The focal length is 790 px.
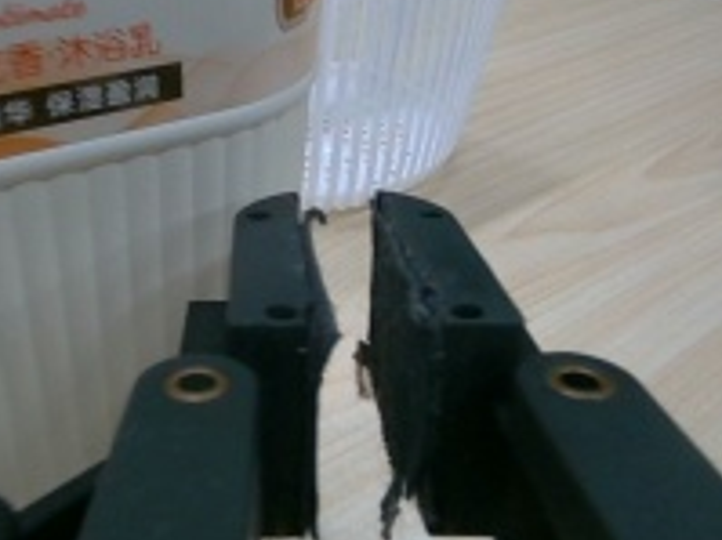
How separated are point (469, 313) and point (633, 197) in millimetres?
258

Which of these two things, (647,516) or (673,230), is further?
(673,230)

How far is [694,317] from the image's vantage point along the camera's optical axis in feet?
0.868

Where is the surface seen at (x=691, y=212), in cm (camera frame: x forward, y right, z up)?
(31.6, 12.6, 2.3)

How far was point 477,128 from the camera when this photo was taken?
359 millimetres

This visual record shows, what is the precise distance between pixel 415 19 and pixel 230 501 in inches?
9.17

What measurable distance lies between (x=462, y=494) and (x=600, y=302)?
19.2 cm

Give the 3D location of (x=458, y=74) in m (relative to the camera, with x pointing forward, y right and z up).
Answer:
(0.297, 0.036, 0.074)

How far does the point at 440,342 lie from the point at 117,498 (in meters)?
0.035

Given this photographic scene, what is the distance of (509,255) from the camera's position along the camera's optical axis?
0.926ft

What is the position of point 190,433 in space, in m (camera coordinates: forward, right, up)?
(0.066, -0.014, -0.014)

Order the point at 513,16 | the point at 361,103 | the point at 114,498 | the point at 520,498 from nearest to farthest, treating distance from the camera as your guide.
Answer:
the point at 114,498
the point at 520,498
the point at 361,103
the point at 513,16

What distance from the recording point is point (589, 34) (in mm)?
465

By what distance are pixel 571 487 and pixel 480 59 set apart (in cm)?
26.3

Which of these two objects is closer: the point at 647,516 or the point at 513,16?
the point at 647,516

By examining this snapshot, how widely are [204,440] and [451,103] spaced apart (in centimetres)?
25.5

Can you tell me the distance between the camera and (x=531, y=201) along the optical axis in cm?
31.2

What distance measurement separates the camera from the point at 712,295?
274mm

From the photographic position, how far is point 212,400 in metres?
0.070

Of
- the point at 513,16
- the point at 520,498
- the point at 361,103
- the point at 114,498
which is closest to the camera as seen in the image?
the point at 114,498

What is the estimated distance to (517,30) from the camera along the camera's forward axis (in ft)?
1.525

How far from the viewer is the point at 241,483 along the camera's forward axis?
0.201 ft
